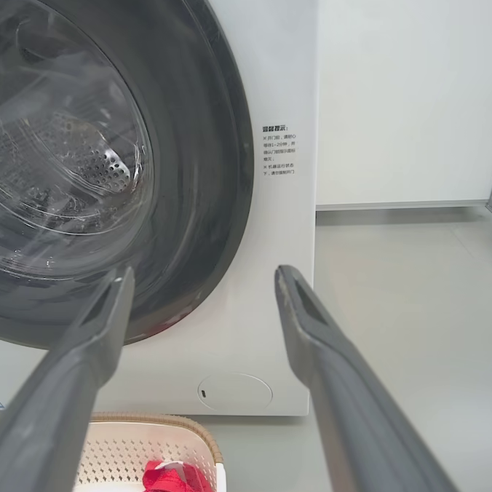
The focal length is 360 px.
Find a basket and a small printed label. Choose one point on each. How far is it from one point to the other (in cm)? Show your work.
Basket: at (131, 439), depth ≈ 51.0 cm
Small printed label: at (279, 140), depth ≈ 34.8 cm
Offset in the image plane ≈ 41.4 cm
Depth offset = 51.0 - 34.8 = 16.2 cm
Straight-line distance = √(offset in the image plane² + depth offset²) = √(41.4² + 16.2²) = 44.5 cm
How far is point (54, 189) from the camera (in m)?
0.443
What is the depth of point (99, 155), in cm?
41.0
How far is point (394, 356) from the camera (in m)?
0.709
